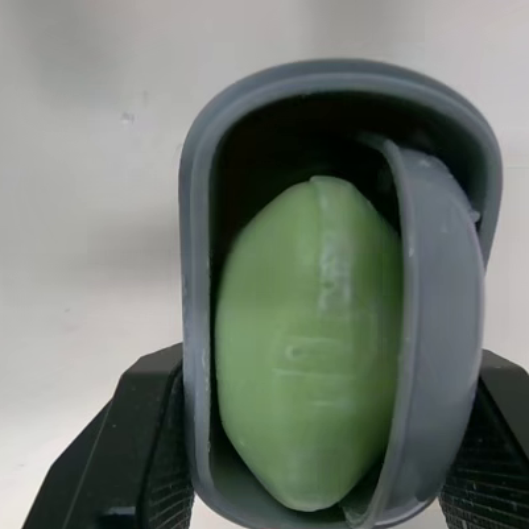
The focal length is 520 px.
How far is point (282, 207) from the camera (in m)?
0.063
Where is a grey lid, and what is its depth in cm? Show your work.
Position in the image: (359, 122)
Opposite edges: (184, 298), (482, 298)
Size in the image = 482 − 184 = 298 px
Real size ≈ 3.8 cm
Depth = focal length × real size / size in the image = 520 × 3.8 / 298 = 6.6 cm
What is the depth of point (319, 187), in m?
0.062
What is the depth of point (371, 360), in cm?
6.2
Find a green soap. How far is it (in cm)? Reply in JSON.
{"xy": [310, 296], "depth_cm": 6.0}
